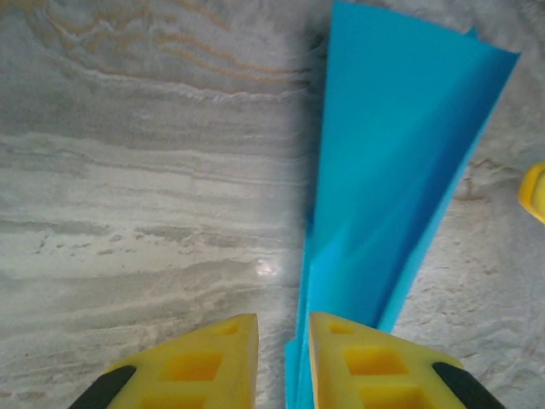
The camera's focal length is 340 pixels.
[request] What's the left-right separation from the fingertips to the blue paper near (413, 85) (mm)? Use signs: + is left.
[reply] -42
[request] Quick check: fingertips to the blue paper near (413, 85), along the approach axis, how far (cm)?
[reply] 4.5
